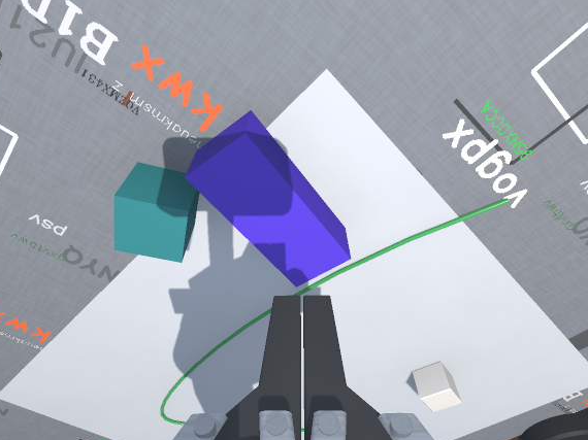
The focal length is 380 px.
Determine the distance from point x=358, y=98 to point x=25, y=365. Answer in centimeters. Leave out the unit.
36.0

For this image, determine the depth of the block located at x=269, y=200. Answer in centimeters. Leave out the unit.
20.4

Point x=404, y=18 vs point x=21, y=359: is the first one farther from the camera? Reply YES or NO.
NO

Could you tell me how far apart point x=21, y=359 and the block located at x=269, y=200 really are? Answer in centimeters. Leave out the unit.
29.1

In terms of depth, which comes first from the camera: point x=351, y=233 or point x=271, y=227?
point x=271, y=227

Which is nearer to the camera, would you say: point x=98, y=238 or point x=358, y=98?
point x=358, y=98

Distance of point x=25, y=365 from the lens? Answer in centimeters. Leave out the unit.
34.0

